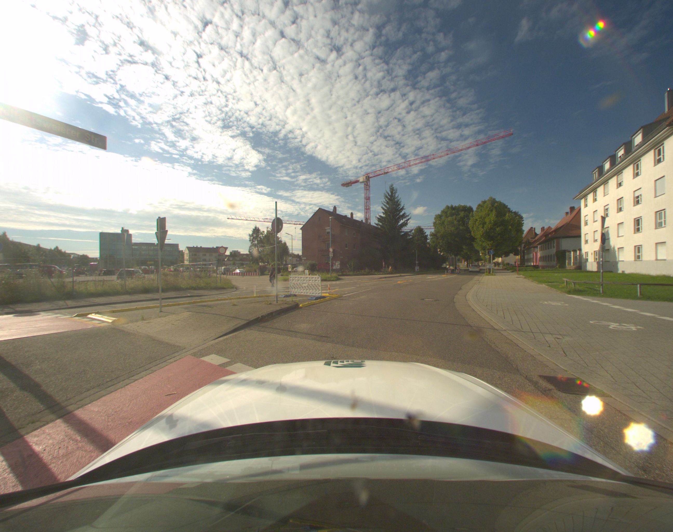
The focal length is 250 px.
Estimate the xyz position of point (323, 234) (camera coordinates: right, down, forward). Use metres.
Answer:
(-3.62, -5.90, 50.34)

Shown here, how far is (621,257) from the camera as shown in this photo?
28.0 meters

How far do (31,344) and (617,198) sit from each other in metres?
45.2

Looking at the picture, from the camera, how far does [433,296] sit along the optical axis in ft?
40.8

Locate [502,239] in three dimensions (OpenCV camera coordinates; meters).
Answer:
(23.39, -3.57, 36.65)

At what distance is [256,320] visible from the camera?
679 centimetres

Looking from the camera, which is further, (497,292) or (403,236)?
(403,236)

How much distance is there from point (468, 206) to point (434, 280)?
53.6 metres

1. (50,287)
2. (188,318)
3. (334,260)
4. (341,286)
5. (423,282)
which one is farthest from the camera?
(334,260)

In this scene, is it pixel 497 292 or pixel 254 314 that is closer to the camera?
pixel 254 314

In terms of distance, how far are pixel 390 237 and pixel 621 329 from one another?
49225mm

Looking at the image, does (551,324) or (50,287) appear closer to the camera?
(551,324)

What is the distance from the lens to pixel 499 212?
36.4 m

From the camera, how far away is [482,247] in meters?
36.8

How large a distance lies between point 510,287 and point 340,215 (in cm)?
4343

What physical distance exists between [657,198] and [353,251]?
40012mm

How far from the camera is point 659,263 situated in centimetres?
2151

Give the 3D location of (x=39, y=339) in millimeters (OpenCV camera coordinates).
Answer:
(-6423, 1571, 5358)

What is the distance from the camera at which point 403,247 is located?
52435mm

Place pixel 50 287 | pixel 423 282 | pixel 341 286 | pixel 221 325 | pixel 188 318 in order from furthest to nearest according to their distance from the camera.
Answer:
pixel 423 282 → pixel 341 286 → pixel 50 287 → pixel 188 318 → pixel 221 325

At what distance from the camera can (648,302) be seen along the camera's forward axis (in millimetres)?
9516

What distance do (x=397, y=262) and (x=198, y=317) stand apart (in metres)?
48.3

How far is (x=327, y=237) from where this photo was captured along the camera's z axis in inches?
1909
